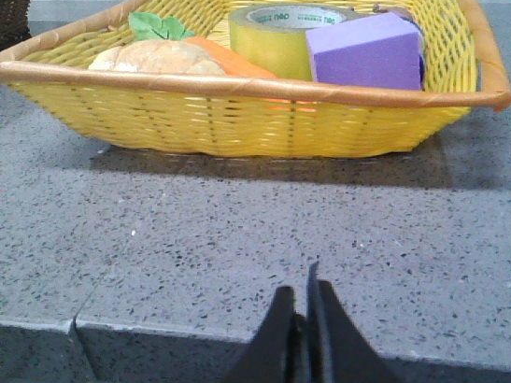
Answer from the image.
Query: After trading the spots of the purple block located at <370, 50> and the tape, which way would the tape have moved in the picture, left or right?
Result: right
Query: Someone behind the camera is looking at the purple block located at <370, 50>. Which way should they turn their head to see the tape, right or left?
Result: left
